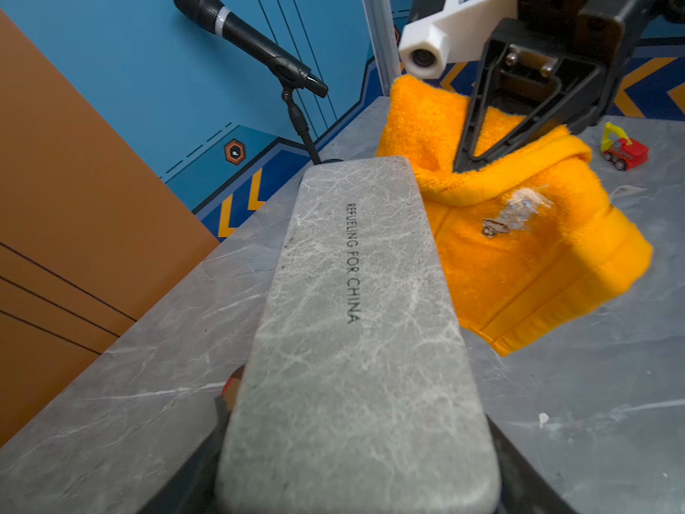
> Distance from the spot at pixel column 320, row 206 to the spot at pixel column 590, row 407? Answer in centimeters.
roughly 30.9 cm
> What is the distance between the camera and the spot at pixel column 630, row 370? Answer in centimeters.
26.1 cm or so.
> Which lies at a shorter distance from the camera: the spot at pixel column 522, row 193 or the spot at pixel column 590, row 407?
The spot at pixel column 522, row 193 is nearer the lens.
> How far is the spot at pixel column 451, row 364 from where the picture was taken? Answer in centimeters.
Roughly 7.9 cm from the viewpoint.
